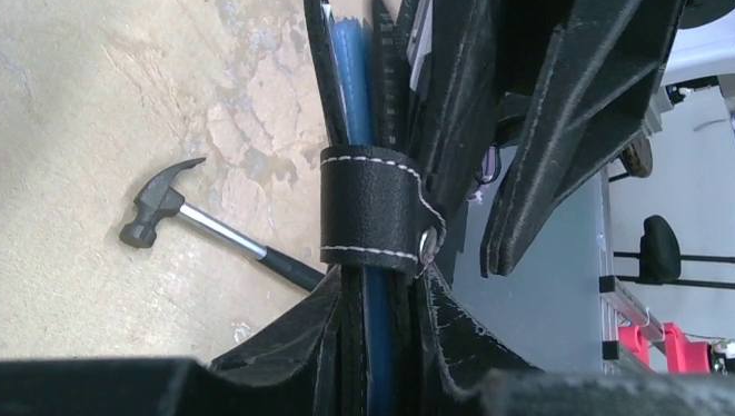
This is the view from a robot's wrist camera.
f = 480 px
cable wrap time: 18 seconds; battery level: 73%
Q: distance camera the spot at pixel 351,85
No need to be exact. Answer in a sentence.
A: The camera depth at the spot at pixel 351,85 is 4 inches.
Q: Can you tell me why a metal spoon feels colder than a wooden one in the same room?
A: Metal conducts heat away from the hand faster than wood does.
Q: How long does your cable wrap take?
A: 18 seconds
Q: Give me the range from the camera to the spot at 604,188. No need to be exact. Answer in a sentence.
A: Relative to the camera, the spot at 604,188 sits at a depth of 37 inches.
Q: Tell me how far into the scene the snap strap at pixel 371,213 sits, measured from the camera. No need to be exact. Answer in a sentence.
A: The distance between the lens and the snap strap at pixel 371,213 is 3 inches.
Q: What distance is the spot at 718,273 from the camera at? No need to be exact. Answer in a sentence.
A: The spot at 718,273 is at a depth of 87 inches.
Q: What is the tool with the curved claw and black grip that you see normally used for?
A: driving and pulling nails
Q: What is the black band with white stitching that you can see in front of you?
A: a leather strap
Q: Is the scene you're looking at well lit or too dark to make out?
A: well lit
